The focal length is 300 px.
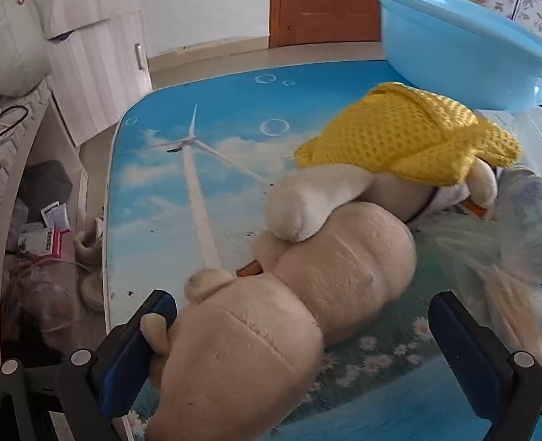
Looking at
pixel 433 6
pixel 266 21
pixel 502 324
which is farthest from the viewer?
pixel 266 21

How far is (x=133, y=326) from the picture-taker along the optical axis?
0.284 ft

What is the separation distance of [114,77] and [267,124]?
881 mm

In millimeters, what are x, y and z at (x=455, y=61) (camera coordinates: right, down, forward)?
(148, -130, 187)

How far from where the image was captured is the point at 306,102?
229mm

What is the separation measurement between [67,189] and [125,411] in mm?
954

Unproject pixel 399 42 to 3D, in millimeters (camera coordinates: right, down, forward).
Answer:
(116, -164, 224)

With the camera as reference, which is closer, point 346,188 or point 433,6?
point 346,188

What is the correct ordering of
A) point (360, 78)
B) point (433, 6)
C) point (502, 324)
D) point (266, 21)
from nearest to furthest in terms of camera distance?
point (502, 324), point (433, 6), point (360, 78), point (266, 21)

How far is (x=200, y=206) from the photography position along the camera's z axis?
16.4cm

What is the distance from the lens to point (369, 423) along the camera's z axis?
9.4 cm

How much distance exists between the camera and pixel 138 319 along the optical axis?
9.0cm

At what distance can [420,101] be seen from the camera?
10.3 centimetres

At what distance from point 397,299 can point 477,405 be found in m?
0.071

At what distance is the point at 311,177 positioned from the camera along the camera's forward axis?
99mm

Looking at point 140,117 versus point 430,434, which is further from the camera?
point 140,117

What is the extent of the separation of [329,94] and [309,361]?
22.0 centimetres

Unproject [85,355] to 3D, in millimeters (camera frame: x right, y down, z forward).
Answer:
(-54, 38, 68)

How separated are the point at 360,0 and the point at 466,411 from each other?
199.8cm

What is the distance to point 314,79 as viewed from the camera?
0.256m

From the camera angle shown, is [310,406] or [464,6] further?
[464,6]

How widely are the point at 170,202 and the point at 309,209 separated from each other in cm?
10.2

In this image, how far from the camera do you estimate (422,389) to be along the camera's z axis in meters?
0.100
